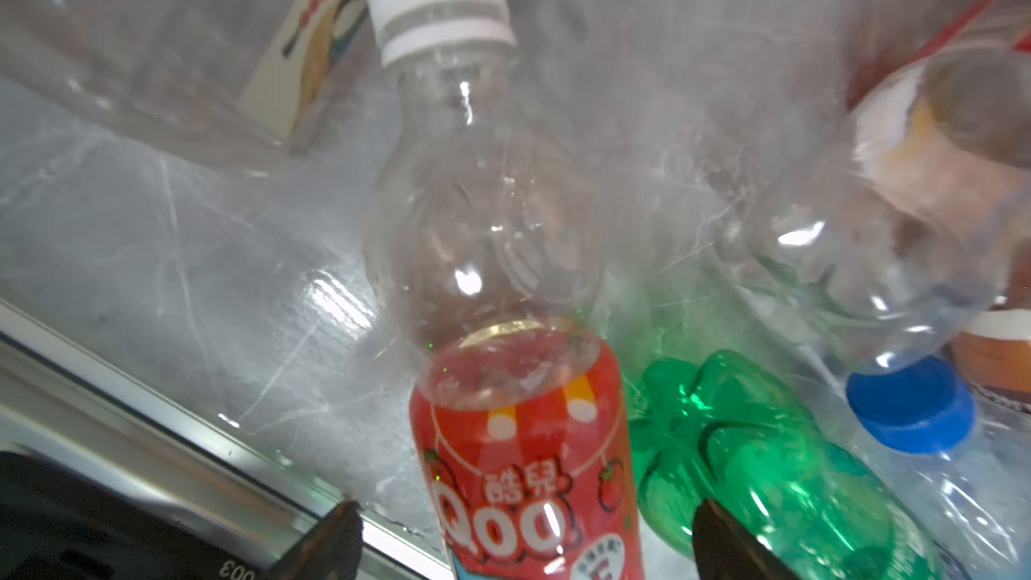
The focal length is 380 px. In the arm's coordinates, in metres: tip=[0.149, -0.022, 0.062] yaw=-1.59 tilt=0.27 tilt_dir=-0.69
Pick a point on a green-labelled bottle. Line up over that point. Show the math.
Green-labelled bottle: at (729, 441)
Where the gripper would land: (525, 526)
Error right in the image: about 0.062 m
Error up in the image: about 0.008 m
Image right, in the arm's axes = (cos(yaw), sin(yaw)) = (cos(-1.59), sin(-1.59)) = (-0.019, -1.000)
Image up, in the arm's axes = (-sin(yaw), cos(yaw)) = (1.000, -0.019)
Move = error right * image right + error up * image up = 0.062 * (-0.019, -1.000) + 0.008 * (1.000, -0.019) = (0.007, -0.062) m
New position = tip + move = (0.149, -0.022) + (0.007, -0.062) = (0.156, -0.084) m
Distance to move = sqrt(0.007^2 + (-0.062)^2) = 0.062 m
Lined up to begin with (within 0.02 m)? 0.062 >= 0.02, so no
